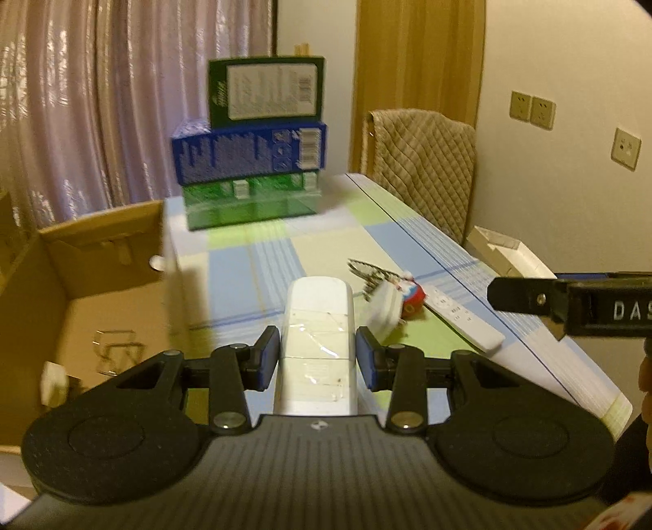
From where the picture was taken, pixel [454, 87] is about 800 mm away.
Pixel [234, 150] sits 494 mm from the camera.
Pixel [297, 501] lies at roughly 39 mm from the camera.
